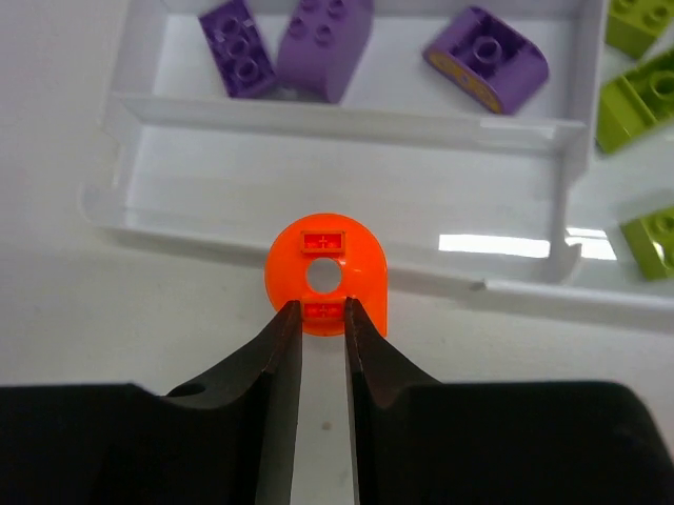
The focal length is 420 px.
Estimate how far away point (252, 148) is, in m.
0.256
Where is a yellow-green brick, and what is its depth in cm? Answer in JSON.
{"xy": [649, 236], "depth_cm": 19.3}
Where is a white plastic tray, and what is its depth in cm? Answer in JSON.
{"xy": [461, 188], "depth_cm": 22.9}
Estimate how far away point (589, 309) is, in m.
0.212
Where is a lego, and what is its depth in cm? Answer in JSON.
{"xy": [488, 58], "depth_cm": 21.6}
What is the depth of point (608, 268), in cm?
21.2
